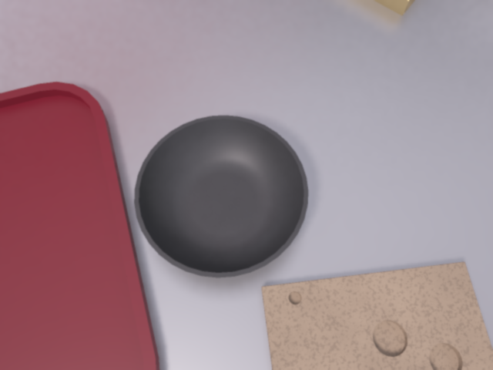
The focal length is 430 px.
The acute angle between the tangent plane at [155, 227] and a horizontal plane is 55°.
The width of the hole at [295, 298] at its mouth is 0.3 in.
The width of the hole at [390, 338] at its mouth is 0.8 in.
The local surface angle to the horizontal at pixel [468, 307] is 0°.
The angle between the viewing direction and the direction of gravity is 22°.
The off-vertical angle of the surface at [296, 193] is 31°.
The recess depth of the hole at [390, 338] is 0.2 in.
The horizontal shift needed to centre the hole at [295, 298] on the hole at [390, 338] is 2.5 in.
